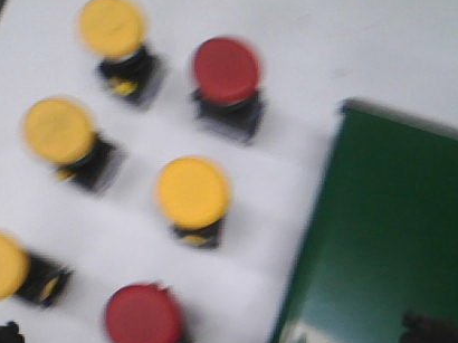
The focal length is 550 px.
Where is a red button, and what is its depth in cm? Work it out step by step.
Position in the image: (226, 66)
Opposite edges: (226, 37), (226, 104)
Size in pixels = 104 − 37 = 67 px
Physical size ≈ 3.6 cm
Distance = focal length × physical size / size in pixels = 550 × 3.6 / 67 = 29.6 cm
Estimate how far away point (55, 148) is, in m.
0.283
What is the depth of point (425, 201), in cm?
27.3
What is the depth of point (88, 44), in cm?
29.6
